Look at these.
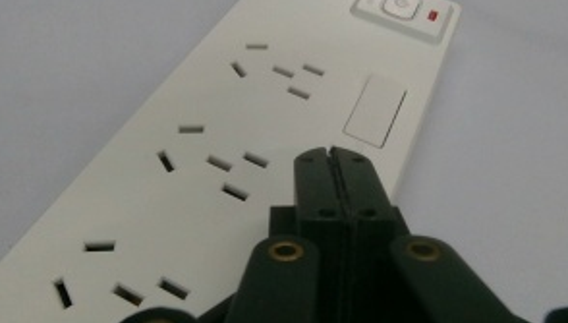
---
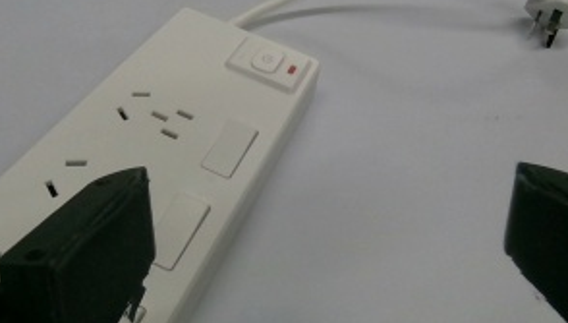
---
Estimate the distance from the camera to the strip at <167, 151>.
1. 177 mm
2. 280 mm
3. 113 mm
1
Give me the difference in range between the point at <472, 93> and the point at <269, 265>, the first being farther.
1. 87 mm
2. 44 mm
1
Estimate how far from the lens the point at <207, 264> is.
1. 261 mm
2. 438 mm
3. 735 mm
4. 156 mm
4
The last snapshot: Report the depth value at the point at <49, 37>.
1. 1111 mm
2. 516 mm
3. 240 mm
3
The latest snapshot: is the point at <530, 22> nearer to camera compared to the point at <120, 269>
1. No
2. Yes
1
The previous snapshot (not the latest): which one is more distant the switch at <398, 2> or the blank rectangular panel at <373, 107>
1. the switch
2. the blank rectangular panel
1
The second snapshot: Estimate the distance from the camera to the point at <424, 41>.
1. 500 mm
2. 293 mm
2
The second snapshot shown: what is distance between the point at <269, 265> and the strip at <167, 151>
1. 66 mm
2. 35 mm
1
